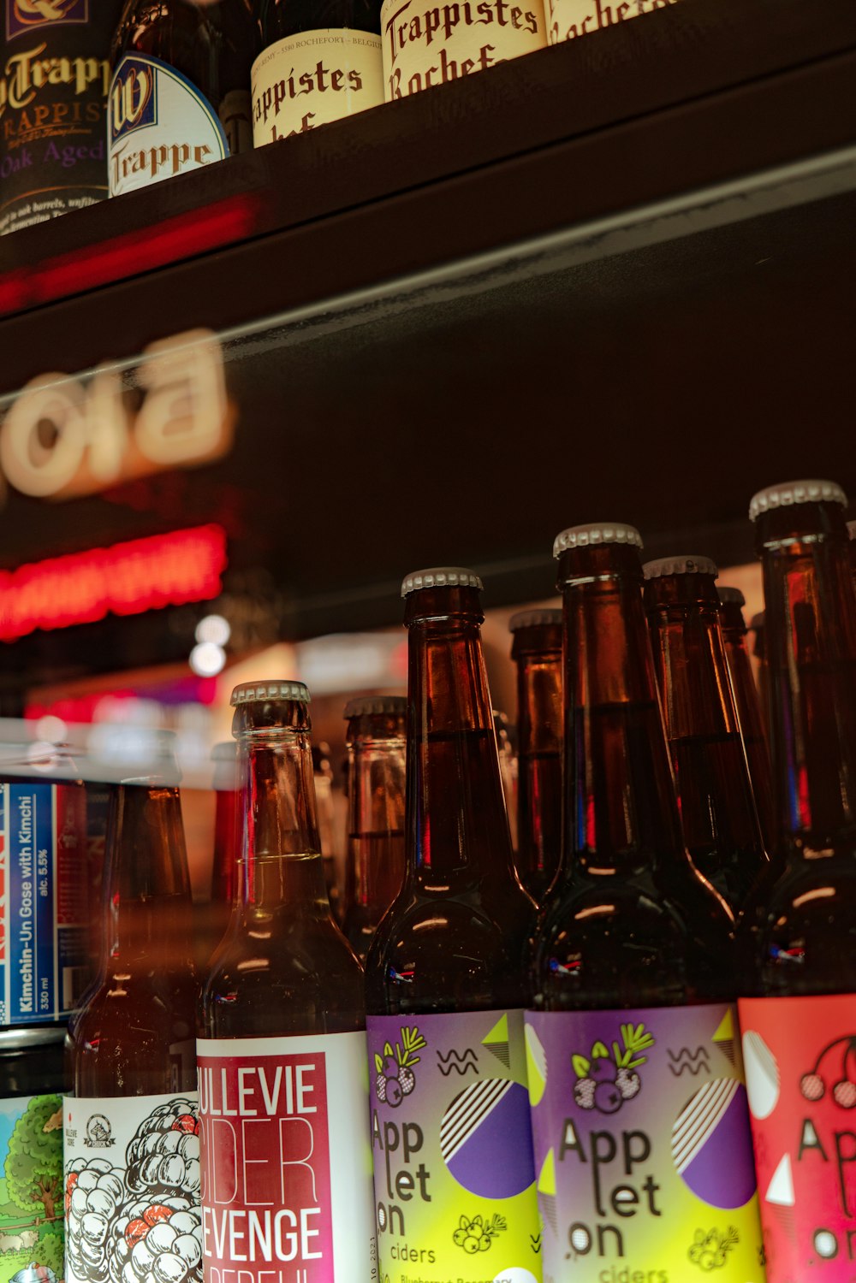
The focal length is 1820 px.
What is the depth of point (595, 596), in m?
0.581
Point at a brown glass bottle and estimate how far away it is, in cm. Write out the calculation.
Position in the image: (621, 812)
Edge pixels: (594, 528), (637, 1005)
Apparent size = √((637 - 594)² + (1005 - 528)²) = 479 px
True size ≈ 14.9 cm
Depth = focal length · true size / apparent size = 1820 · 14.9 / 479 = 56.6 cm
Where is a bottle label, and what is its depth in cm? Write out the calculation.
Position in the image: (158, 125)
Edge pixels: (141, 54), (169, 177)
Apparent size = √((169 - 141)² + (177 - 54)²) = 126 px
True size ≈ 4.7 cm
Depth = focal length · true size / apparent size = 1820 · 4.7 / 126 = 67.9 cm
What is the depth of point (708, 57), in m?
0.526
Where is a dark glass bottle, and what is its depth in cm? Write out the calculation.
Position in the image: (702, 724)
Edge pixels: (671, 557), (735, 916)
Apparent size = √((735 - 671)² + (916 - 557)²) = 365 px
True size ≈ 12.8 cm
Depth = focal length · true size / apparent size = 1820 · 12.8 / 365 = 63.8 cm
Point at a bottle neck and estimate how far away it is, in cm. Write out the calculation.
Position in the image: (612, 725)
Edge pixels: (599, 548), (622, 874)
Apparent size = √((622 - 599)² + (874 - 548)²) = 327 px
True size ≈ 10.4 cm
Depth = focal length · true size / apparent size = 1820 · 10.4 / 327 = 57.9 cm
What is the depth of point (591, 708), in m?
0.578
